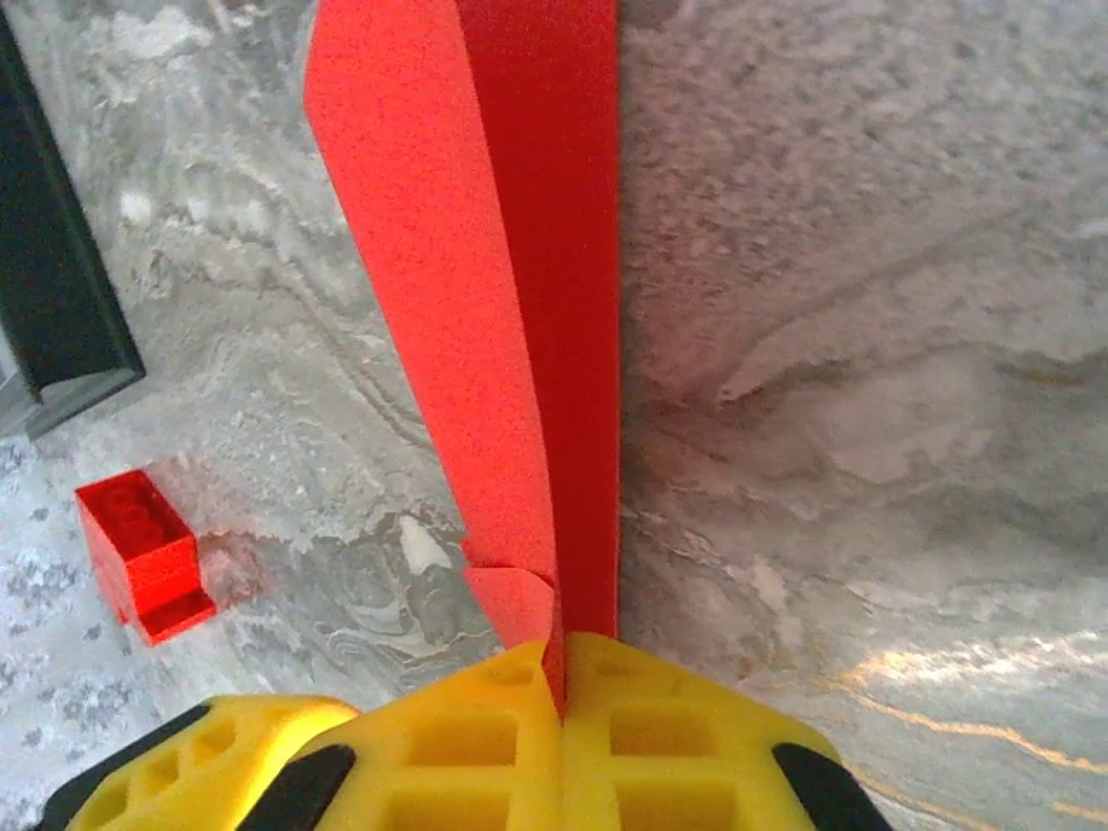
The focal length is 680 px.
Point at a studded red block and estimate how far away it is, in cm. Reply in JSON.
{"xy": [141, 544], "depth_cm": 32.4}
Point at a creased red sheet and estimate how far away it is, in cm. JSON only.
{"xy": [463, 113], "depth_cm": 12.1}
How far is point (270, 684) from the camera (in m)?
0.325
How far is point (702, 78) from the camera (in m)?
0.095
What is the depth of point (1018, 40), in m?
0.072
